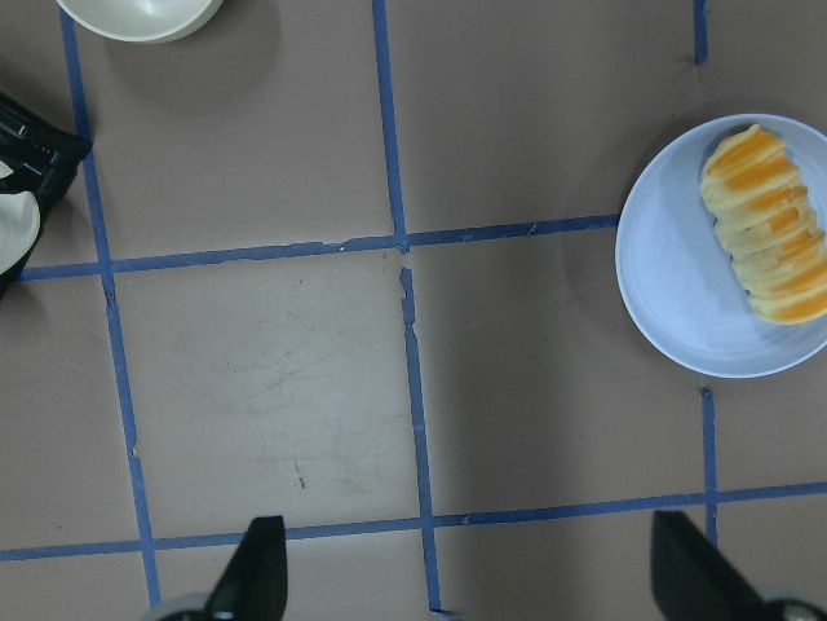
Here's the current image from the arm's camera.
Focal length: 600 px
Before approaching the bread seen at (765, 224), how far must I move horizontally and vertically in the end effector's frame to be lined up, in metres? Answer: 0.236 metres to the right, 0.090 metres up.
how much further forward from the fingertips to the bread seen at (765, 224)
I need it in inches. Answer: 11.2 inches.
